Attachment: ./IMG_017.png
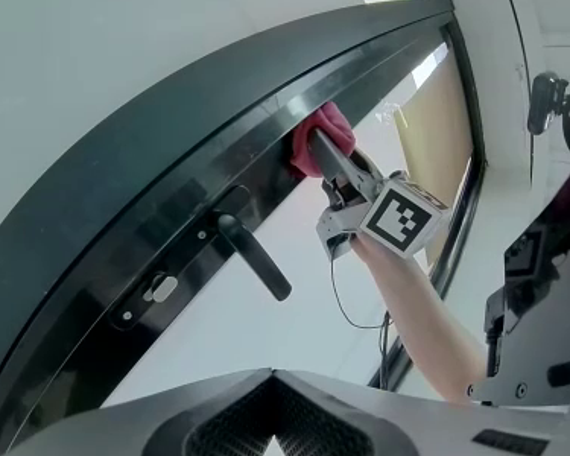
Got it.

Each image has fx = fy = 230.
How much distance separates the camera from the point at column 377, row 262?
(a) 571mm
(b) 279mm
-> (b) 279mm
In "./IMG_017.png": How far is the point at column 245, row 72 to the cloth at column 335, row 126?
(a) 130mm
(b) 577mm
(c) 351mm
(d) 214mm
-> (a) 130mm
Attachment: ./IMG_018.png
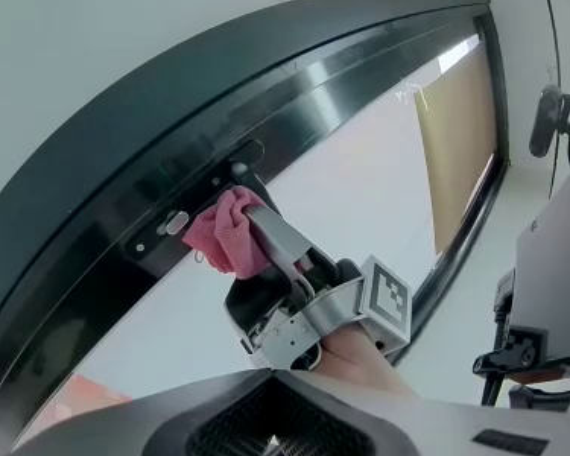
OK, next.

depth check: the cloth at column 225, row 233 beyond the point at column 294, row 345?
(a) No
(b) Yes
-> (b) Yes
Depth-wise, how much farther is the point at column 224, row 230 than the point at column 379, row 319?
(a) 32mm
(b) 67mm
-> (a) 32mm
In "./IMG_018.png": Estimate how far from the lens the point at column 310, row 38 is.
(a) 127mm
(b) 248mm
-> (b) 248mm
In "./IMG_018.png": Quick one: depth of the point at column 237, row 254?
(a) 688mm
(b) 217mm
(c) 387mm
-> (b) 217mm
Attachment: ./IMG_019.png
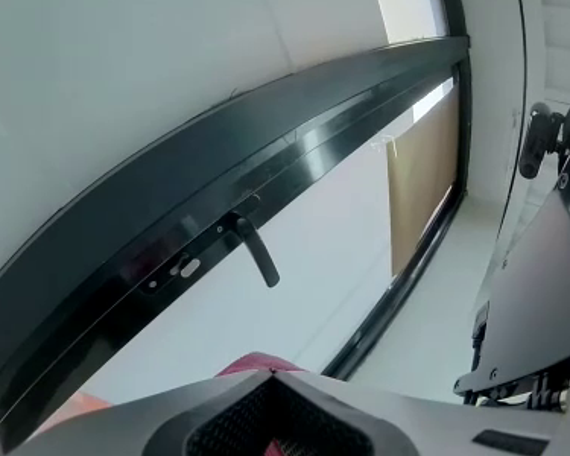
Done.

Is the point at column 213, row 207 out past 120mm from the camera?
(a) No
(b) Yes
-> (b) Yes
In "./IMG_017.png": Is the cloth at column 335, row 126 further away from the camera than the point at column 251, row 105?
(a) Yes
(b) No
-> (a) Yes
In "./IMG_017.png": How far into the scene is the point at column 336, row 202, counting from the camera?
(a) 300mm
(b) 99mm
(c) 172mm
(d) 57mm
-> (a) 300mm
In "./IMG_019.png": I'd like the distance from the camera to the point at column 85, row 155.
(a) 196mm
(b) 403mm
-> (a) 196mm
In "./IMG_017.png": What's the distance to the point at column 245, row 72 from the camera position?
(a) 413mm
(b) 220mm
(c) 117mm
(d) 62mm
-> (b) 220mm
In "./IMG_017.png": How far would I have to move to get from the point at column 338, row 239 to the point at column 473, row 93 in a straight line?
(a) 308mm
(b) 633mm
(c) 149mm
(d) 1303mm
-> (d) 1303mm
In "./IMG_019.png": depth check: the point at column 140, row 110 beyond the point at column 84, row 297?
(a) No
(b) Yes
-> (b) Yes
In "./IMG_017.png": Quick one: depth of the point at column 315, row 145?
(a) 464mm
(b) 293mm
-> (b) 293mm
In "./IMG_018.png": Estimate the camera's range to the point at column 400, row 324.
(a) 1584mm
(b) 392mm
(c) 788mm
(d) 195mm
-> (d) 195mm
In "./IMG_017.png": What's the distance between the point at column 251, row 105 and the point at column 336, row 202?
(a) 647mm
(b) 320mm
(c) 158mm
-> (c) 158mm
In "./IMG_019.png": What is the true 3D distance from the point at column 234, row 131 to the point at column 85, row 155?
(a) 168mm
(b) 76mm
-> (a) 168mm
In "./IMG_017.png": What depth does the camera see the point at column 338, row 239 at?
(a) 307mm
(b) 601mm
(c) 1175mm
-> (a) 307mm
